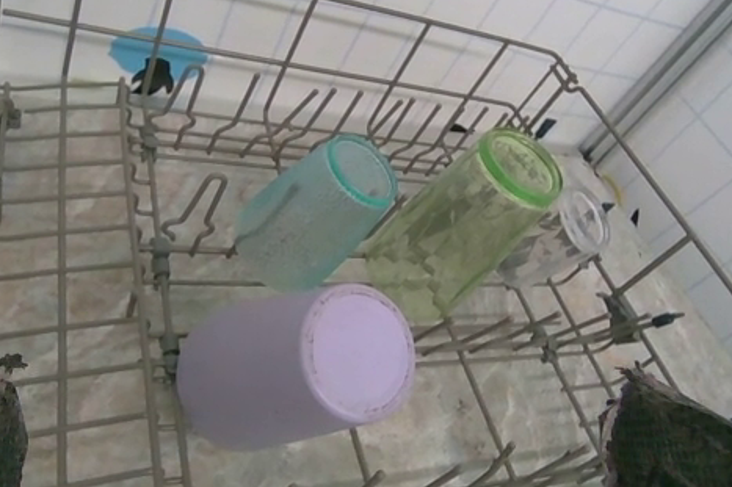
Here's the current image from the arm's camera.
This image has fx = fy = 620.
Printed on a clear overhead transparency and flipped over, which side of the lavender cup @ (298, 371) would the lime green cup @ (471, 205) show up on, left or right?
Left.
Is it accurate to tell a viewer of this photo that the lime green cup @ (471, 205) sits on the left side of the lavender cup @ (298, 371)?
No.
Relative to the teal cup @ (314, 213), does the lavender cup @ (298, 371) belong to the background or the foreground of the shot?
The foreground.
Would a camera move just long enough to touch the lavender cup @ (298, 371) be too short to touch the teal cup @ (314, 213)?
Yes.
